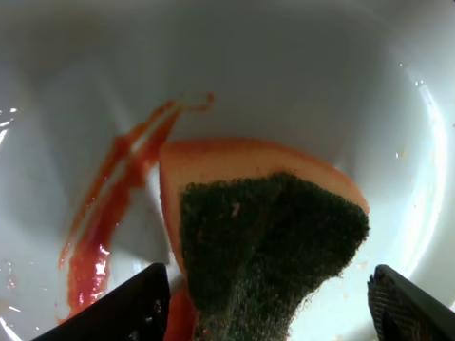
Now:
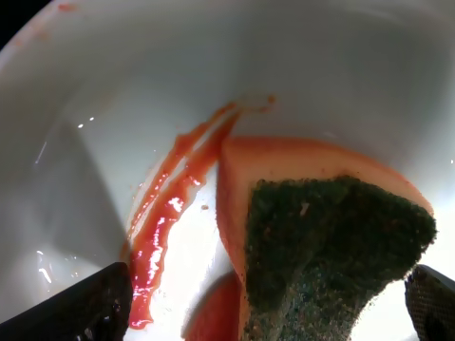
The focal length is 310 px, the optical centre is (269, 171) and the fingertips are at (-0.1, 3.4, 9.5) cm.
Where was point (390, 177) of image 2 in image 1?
[329, 173]
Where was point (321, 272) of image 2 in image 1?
[261, 268]
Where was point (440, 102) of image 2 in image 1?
[380, 98]
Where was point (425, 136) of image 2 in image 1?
[367, 132]
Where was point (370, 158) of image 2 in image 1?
[312, 155]
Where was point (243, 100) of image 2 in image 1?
[182, 98]
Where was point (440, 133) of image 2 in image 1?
[382, 129]
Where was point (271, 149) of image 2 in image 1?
[206, 151]
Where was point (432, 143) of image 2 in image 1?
[375, 139]
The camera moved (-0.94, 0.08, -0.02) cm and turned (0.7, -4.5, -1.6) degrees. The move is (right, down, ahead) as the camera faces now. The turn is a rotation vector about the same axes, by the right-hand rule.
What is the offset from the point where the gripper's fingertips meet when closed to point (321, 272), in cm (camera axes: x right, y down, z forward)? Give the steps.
In image 1: (261, 268)
Lens distortion: small
With the camera's turn undone = (261, 268) rotated by (-0.7, 4.5, 1.6) degrees = (283, 272)
Disparity in x = 283 − 321 = -38 px
Pixels from centre = 283 − 269 = 14 px
Depth = (focal length × move right − pixels from centre × move ahead) / disparity = (310 × (-0.94) − 14 × (-0.02)) / (-38) = (-291.4 − (-0.28)) / (-38) = -291.12 / (-38) = 7.7 cm
Right of the camera = (x − centre x) × depth / focal length = (321 − 269) × 7.7 / 310 = 1.3 cm
Down from the camera = (y − centre y) × depth / focal length = (272 − 171) × 7.7 / 310 = 2.5 cm
From the fingertips = (right, down, depth) − fingertips = (1.3, 2.5, 7.7) − (-0.1, 3.4, 9.5) = (1.4, -0.9, -1.8) cm
Would the fingertips close on that exact spot? maybe
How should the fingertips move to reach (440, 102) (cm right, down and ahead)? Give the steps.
In image 1: (380, 98)
Lens distortion: small
With the camera's turn undone = (380, 98) rotated by (-0.7, 4.5, 1.6) degrees = (410, 103)
Disparity in x = 410 − 440 = -30 px
Pixels from centre = 410 − 269 = 141 px
Depth = (focal length × move right − pixels from centre × move ahead) / disparity = (310 × (-0.94) − 141 × (-0.02)) / (-30) = (-291.4 − (-2.82)) / (-30) = -288.58 / (-30) = 9.6 cm
Right of the camera = (x − centre x) × depth / focal length = (440 − 269) × 9.6 / 310 = 5.3 cm
Down from the camera = (y − centre y) × depth / focal length = (102 − 171) × 9.6 / 310 = -2.1 cm
From the fingertips = (right, down, depth) − fingertips = (5.3, -2.1, 9.6) − (-0.1, 3.4, 9.5) = (5.4, -5.5, 0.1) cm
Would the fingertips close on that exact spot? no
